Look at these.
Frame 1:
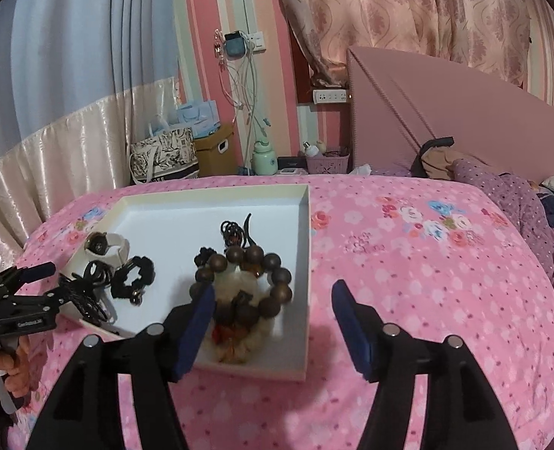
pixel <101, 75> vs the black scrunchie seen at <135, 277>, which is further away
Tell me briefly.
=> Pixel <101, 75>, by depth.
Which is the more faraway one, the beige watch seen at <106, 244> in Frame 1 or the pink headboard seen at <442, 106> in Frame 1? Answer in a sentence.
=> I think the pink headboard.
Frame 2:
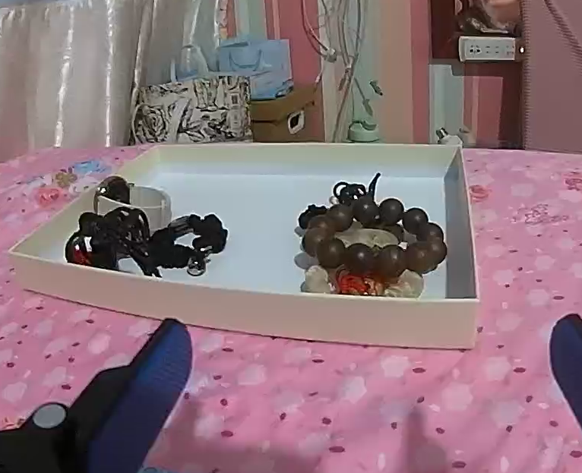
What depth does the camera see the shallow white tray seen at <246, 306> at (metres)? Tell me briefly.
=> Roughly 0.252 m.
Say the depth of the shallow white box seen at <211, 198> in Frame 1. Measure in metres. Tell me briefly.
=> 0.333 m.
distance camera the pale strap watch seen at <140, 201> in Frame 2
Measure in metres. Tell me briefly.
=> Maybe 0.371 m.
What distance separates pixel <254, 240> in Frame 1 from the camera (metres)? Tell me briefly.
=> Somewhere near 0.282 m.
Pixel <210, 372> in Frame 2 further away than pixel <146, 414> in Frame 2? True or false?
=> True
